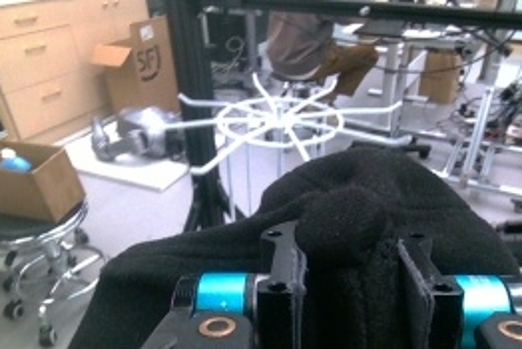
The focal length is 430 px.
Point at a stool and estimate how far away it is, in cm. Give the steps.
Position in the image: (44, 282)
Endpoints: (3, 283), (100, 253)
Size in the image = √((100 - 3)² + (283 - 253)²) = 102 px
True size ≈ 37.2 cm
Distance = focal length × true size / size in the image = 430 × 37.2 / 102 = 156.8 cm
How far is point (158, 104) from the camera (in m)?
2.951
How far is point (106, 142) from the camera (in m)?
2.462
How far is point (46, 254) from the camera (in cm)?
151.7
